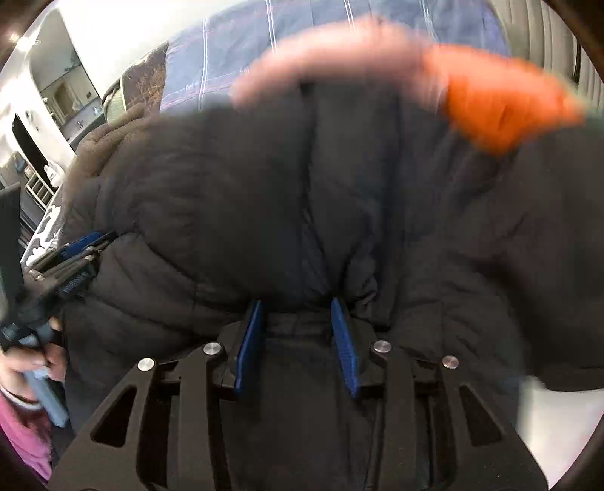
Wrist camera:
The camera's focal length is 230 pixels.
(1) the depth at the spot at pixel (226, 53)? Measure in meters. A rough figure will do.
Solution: 0.69
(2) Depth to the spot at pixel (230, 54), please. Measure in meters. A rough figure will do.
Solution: 0.70
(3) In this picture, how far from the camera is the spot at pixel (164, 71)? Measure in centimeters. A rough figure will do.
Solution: 78
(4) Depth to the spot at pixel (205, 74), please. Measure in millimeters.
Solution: 742
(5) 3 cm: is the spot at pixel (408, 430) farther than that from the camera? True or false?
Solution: True
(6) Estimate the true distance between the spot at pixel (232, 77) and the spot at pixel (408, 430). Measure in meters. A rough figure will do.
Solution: 1.05
